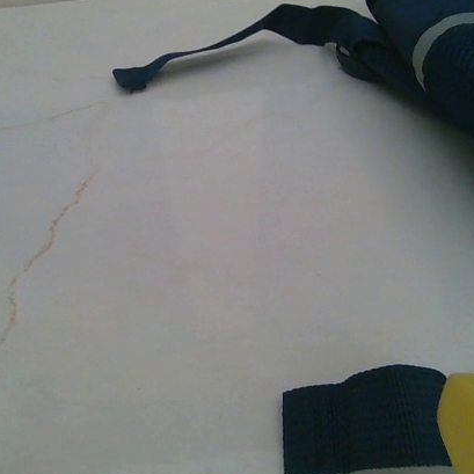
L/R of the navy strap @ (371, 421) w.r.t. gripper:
Right
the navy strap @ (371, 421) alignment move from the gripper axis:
Right by 1.9in, down by 1.4in
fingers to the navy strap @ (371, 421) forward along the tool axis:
1.0in
